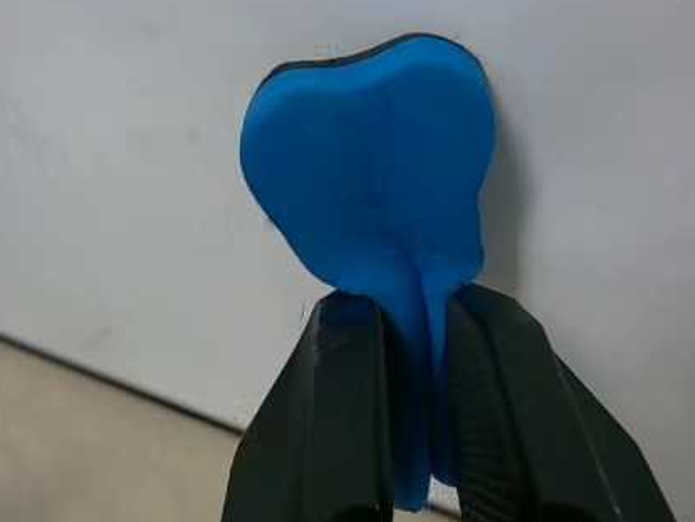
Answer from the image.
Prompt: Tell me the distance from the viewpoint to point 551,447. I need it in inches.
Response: Somewhere near 2.6in.

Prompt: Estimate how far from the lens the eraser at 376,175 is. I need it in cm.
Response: I'd estimate 8.9cm.

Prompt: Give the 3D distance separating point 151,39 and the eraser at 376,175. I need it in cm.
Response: Estimated: 4.6cm.

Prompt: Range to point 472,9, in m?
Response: 0.087m from the camera.

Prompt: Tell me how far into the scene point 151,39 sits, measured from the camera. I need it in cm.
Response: Point 151,39 sits about 10.4cm away.

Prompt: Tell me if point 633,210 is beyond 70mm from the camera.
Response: yes

